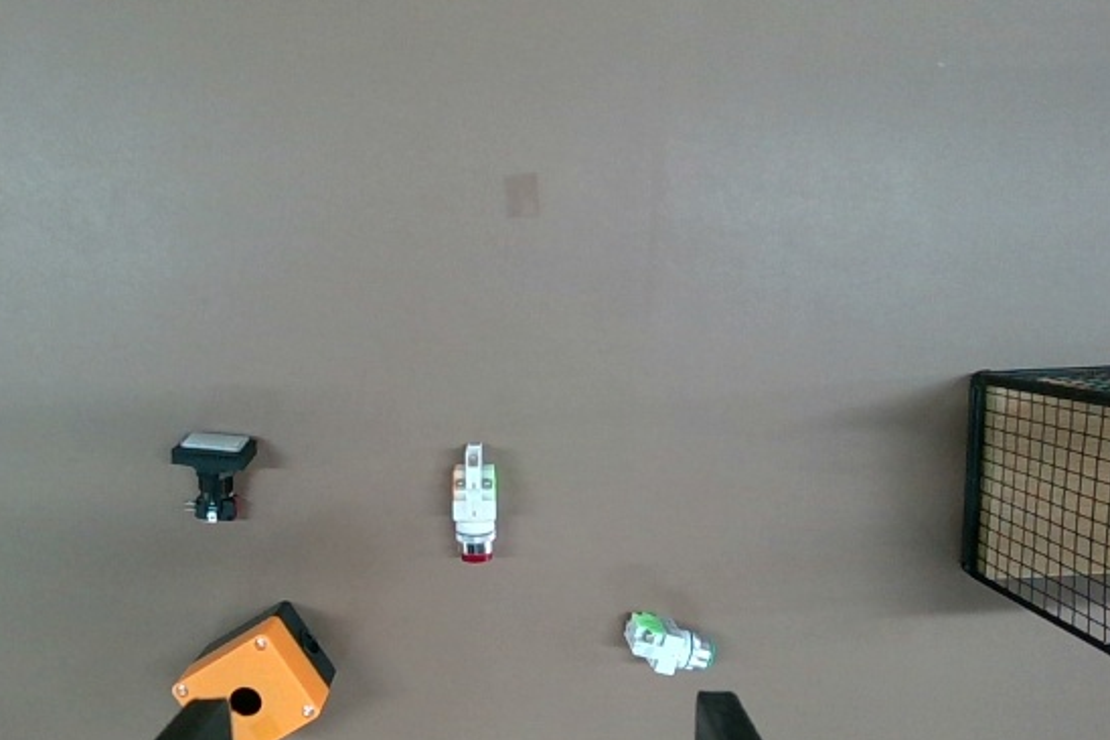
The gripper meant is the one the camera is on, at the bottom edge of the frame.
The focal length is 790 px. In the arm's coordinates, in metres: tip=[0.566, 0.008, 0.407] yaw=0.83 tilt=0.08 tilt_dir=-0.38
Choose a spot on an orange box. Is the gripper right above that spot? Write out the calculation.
Orange box: at (266, 666)
Spot straight below the gripper: (488, 411)
Error right in the picture ≈ -0.154 m
Error up in the picture ≈ -0.160 m
Picture right, in the arm's axes = (cos(yaw), sin(yaw)) = (cos(0.83), sin(0.83)) = (0.675, 0.738)
Picture up, in the arm's axes = (-sin(yaw), cos(yaw)) = (-0.738, 0.675)
Move = error right × picture right + error up × picture up = -0.154 × (0.675, 0.738) + (-0.160) × (-0.738, 0.675) = (0.014, -0.222) m
New position = tip + move = (0.566, 0.008) + (0.014, -0.222) = (0.580, -0.214) m
Length of the move = √(0.014² + (-0.222)²) = 0.222 m
Lined up (within 0.02 m)? 0.222 ≥ 0.02, so no
